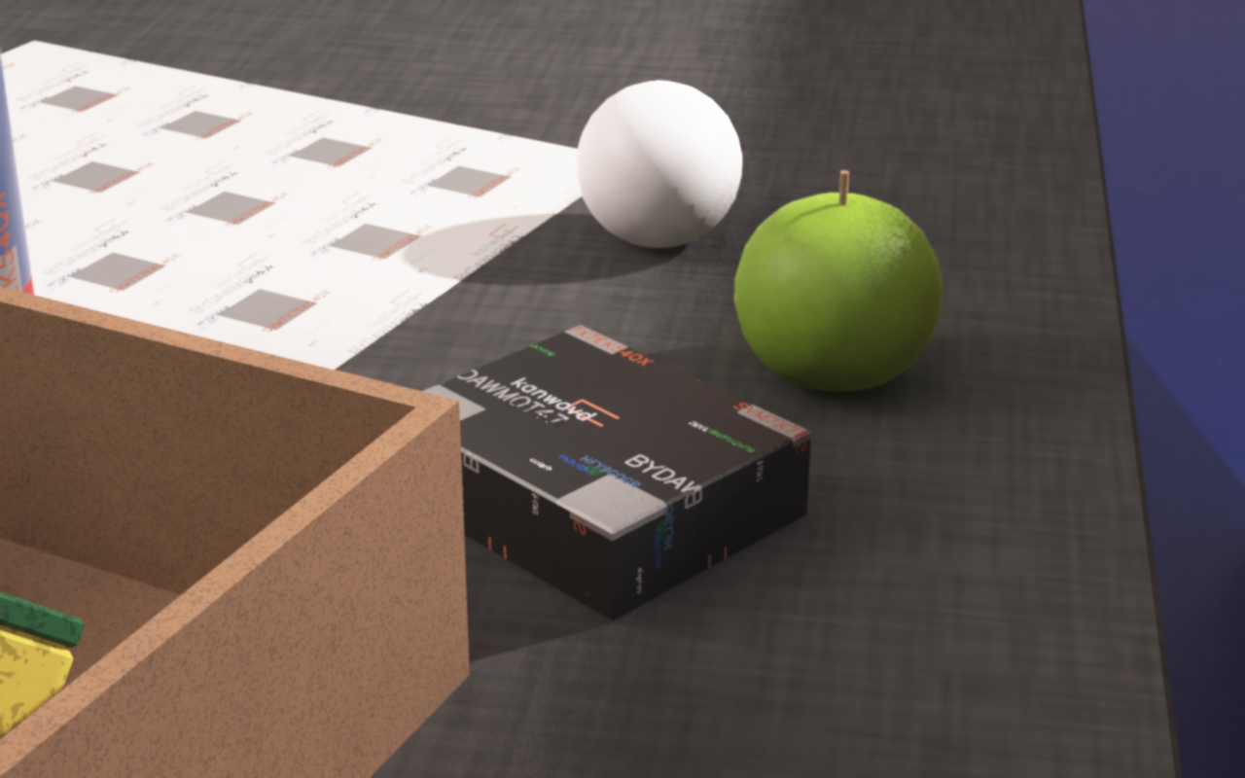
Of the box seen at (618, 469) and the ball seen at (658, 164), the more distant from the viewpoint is the ball.
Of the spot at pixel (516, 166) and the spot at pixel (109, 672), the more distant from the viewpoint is the spot at pixel (516, 166).
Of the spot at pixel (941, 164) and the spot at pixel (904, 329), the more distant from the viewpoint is the spot at pixel (941, 164).
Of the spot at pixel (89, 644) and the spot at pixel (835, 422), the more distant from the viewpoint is the spot at pixel (835, 422).
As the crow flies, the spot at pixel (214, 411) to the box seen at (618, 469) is 10.5cm.
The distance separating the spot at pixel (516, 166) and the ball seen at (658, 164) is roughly 11.5cm.
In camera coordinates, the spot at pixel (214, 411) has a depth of 50.0cm.
